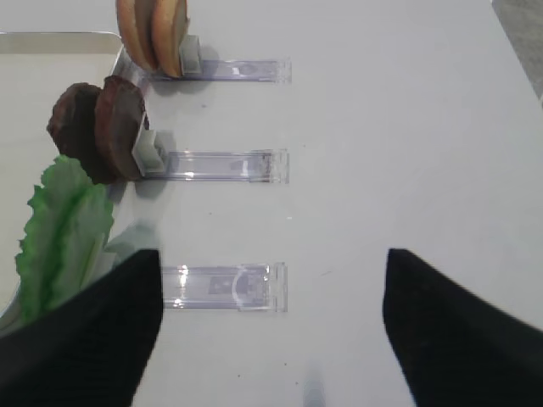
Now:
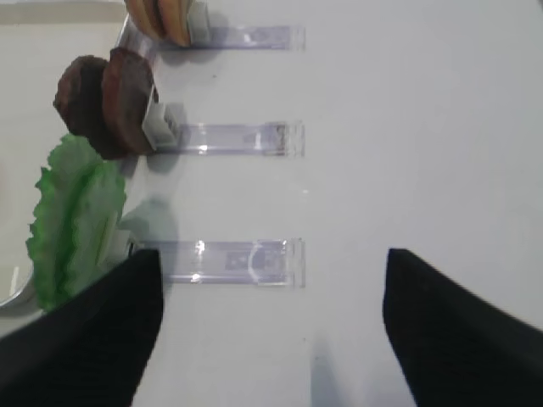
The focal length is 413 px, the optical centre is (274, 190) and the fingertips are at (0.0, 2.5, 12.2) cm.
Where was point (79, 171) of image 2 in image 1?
[70, 192]
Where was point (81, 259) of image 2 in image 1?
[67, 277]
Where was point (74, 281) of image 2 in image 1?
[59, 299]
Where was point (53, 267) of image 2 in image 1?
[39, 284]
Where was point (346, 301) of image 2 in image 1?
[329, 325]
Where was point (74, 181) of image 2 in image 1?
[64, 201]
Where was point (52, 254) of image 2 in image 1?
[39, 271]
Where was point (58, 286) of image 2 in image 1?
[43, 303]
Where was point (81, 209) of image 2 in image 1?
[70, 228]
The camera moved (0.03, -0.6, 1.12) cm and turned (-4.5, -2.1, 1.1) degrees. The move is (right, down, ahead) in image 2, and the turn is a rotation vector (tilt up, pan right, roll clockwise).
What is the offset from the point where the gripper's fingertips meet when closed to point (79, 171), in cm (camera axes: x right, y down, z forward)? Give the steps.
Match in image 1: (70, 192)
Lens distortion: small
With the camera's turn undone = (70, 192) rotated by (4.5, 2.1, -1.1) degrees = (88, 163)
Disparity in x = 88 − 79 = 9 px, too small to triangulate
Estimated depth ≈ 25.7 cm
Right of the camera = (x − centre x) × depth ÷ focal length = (79 − 274) × 25.7 ÷ 413 = -12.1 cm
Down from the camera = (y − centre y) × depth ÷ focal length = (171 − 190) × 25.7 ÷ 413 = -1.2 cm
Offset = (right, down, depth) − fingertips = (-12.1, -1.2, 25.7) − (0.0, 2.5, 12.2) = (-12.1, -3.7, 13.5) cm
Between the fingers? no
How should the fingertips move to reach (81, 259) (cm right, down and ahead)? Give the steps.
Match in image 1: (67, 277)
Lens distortion: small, but the point shifts too little to triangulate reliably
Estimated depth ≈ 25.5 cm
Right of the camera ≈ -11.7 cm
Down from the camera ≈ 4.2 cm
Offset = (right, down, depth) − fingertips = (-11.7, 4.2, 25.5) − (0.0, 2.5, 12.2) = (-11.7, 1.7, 13.3) cm
Between the fingers? no
